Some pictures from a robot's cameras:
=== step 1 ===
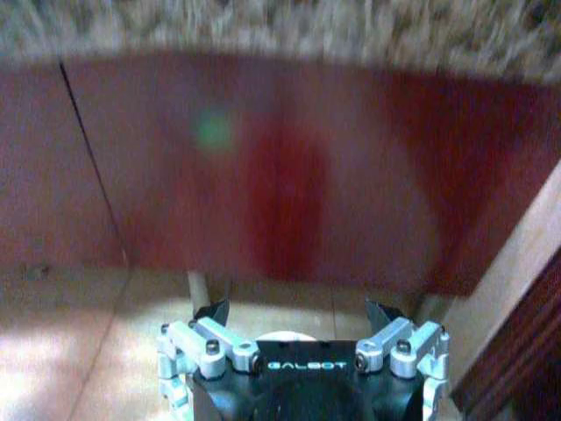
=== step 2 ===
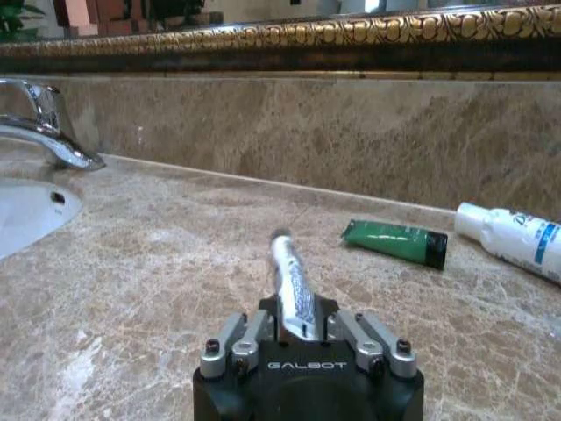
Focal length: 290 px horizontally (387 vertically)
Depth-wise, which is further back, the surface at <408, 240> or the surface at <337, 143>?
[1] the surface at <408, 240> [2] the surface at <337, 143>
[2]
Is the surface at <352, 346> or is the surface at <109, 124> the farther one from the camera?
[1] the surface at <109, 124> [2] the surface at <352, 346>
[1]
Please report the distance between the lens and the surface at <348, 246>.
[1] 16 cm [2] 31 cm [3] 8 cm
[2]
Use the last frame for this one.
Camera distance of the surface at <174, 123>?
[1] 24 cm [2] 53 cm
[2]
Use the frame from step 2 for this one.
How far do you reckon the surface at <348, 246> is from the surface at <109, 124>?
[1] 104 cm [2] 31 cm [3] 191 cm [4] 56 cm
[4]
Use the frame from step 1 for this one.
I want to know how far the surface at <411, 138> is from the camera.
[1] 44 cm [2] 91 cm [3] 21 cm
[1]
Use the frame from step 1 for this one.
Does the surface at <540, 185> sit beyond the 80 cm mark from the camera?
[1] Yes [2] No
[2]
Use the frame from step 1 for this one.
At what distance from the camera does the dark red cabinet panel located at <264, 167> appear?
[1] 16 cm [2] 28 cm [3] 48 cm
[3]
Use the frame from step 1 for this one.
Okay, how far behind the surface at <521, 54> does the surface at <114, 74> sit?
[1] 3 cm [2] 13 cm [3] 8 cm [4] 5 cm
[3]
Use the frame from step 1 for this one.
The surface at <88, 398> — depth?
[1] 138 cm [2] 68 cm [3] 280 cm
[2]
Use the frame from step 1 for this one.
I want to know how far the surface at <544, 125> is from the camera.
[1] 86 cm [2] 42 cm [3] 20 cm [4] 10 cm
[2]
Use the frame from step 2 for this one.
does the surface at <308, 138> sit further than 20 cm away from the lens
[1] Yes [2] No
[1]
